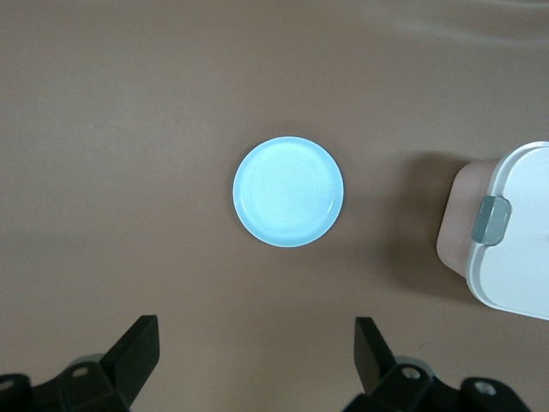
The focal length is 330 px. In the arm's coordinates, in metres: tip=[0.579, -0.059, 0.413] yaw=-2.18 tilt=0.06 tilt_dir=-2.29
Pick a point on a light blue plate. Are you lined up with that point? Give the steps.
Light blue plate: pixel (288, 182)
Going straight down, the gripper lands at: (256, 223)
Error right in the image ≈ 0.057 m
Error up in the image ≈ 0.069 m
Image right, in the arm's axes = (cos(yaw), sin(yaw)) = (cos(-2.18), sin(-2.18)) = (-0.572, -0.820)
Image up, in the arm's axes = (-sin(yaw), cos(yaw)) = (0.820, -0.572)
Move = error right · image right + error up · image up = 0.057 · (-0.572, -0.820) + 0.069 · (0.820, -0.572) = (0.024, -0.086) m
New position = tip + move = (0.579, -0.059) + (0.024, -0.086) = (0.603, -0.145) m
Length of the move = √(0.024² + (-0.086)²) = 0.089 m
Lined up (within 0.02 m)? 0.089 ≥ 0.02, so no
